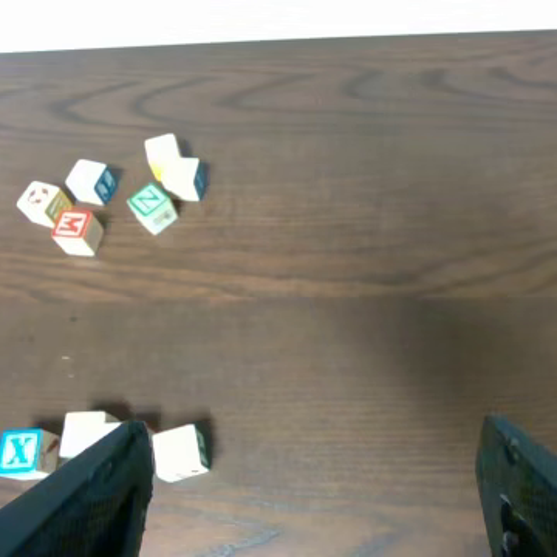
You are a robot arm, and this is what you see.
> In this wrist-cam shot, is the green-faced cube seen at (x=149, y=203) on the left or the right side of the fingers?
left
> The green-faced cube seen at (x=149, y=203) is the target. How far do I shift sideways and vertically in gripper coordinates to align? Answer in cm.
left: 14 cm and down: 6 cm
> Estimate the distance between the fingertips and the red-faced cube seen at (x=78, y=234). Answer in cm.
41 cm
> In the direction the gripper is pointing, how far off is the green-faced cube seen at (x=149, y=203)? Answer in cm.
37 cm
